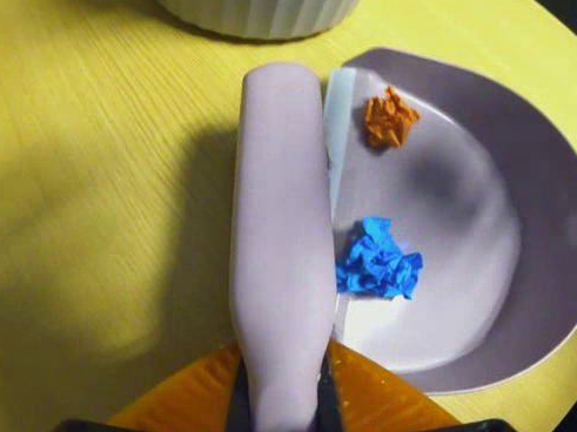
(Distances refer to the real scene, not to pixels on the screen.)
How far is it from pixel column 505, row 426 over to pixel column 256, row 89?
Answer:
roughly 15.8cm
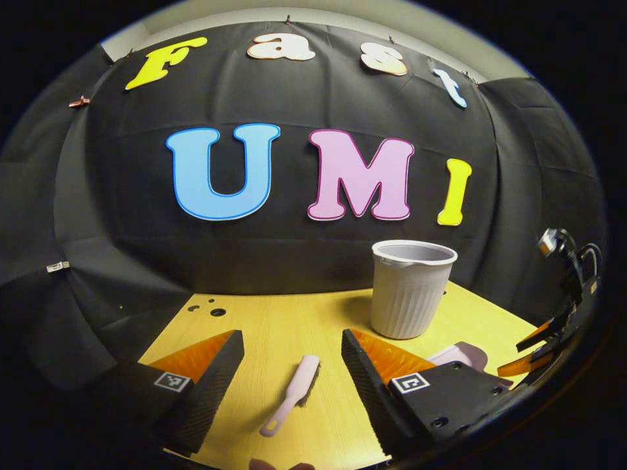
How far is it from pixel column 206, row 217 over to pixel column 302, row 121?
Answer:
roughly 41.2cm
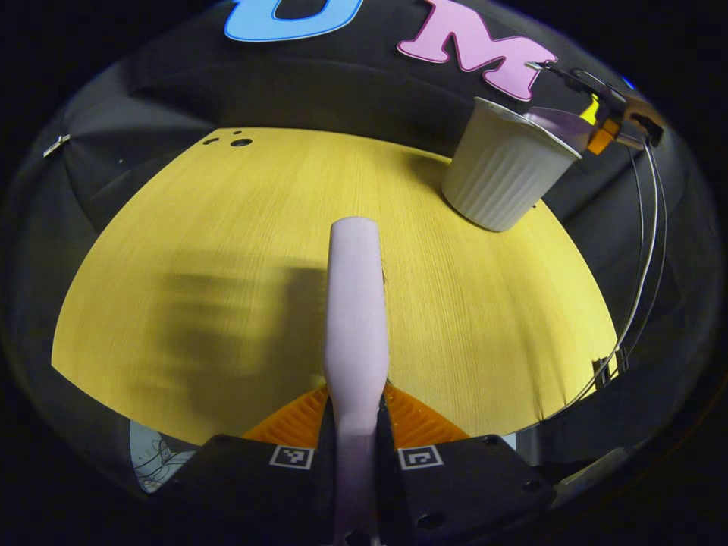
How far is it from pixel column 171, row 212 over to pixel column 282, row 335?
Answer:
roughly 28.4cm
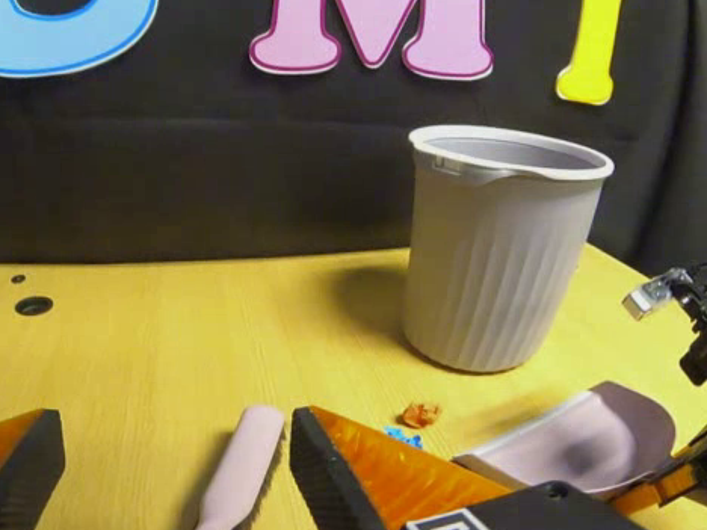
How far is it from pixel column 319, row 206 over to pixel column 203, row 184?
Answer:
roughly 16.8cm
